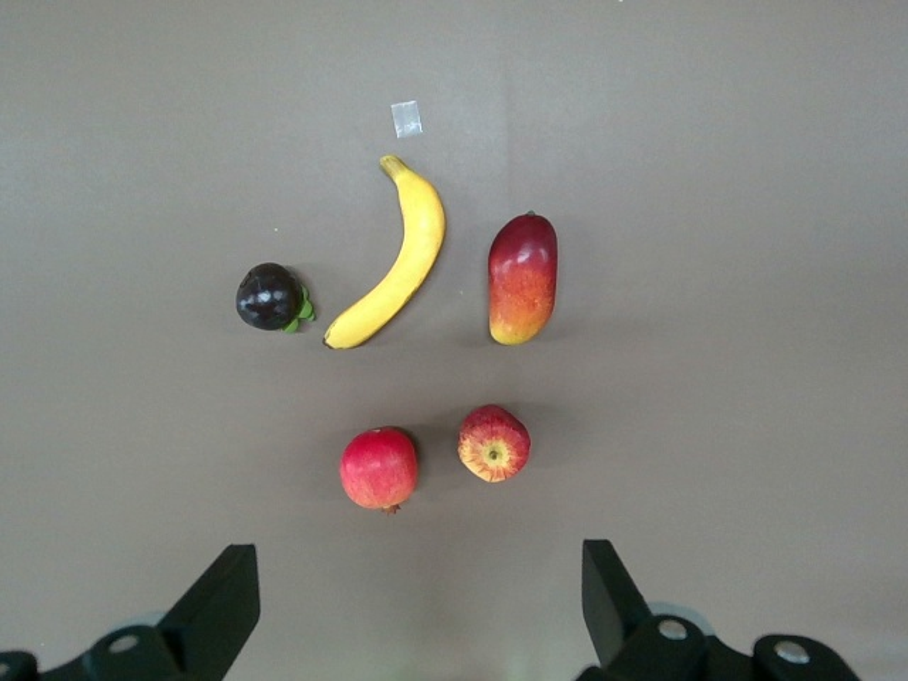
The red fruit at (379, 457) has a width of 0.07 m.
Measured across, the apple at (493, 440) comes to 0.07 m.
